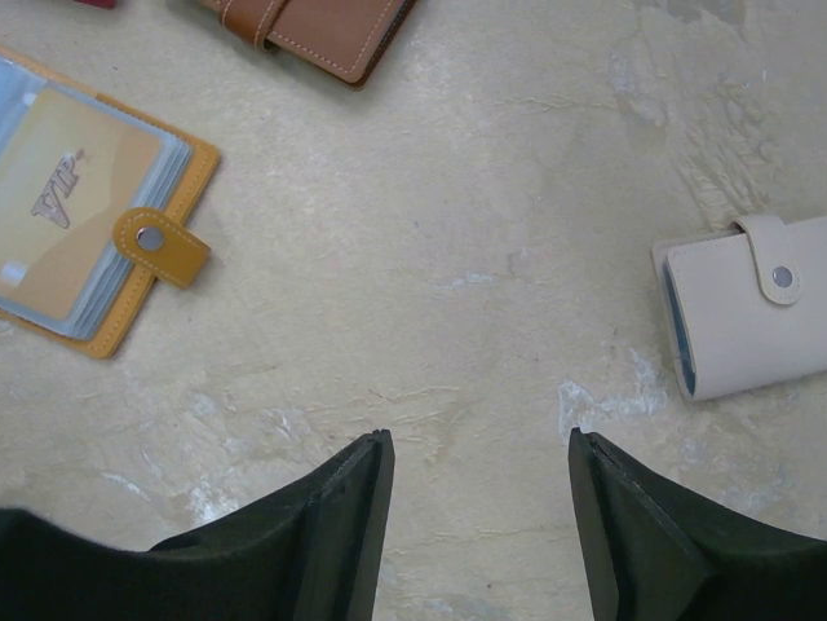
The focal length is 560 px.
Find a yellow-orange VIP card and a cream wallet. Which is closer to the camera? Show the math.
Yellow-orange VIP card: pixel (62, 184), depth ~ 22.9 cm
Cream wallet: pixel (770, 303), depth ~ 26.3 cm
Comparison: 22.9 < 26.3
Closer to the camera: yellow-orange VIP card
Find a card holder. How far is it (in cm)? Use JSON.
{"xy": [169, 259], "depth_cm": 22.3}
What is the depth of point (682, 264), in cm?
26.0
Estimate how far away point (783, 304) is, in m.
0.262
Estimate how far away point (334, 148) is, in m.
0.261
